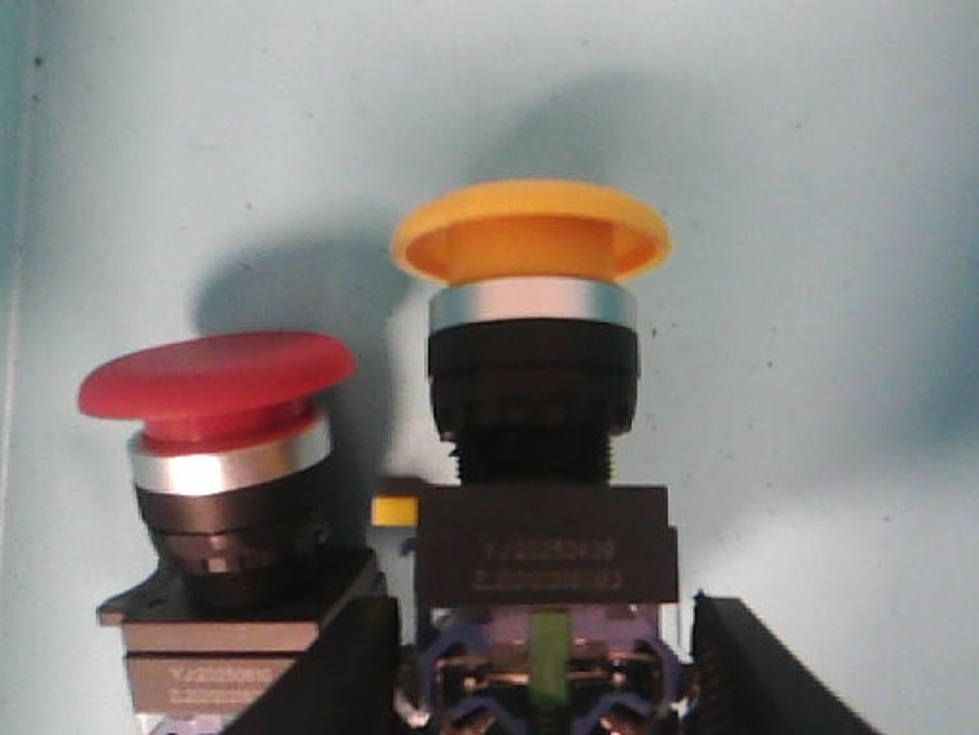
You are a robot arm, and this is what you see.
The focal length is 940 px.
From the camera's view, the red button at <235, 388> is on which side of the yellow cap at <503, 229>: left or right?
left
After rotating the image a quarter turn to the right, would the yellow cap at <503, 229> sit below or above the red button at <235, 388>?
below
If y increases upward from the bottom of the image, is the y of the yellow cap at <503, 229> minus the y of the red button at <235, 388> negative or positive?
positive
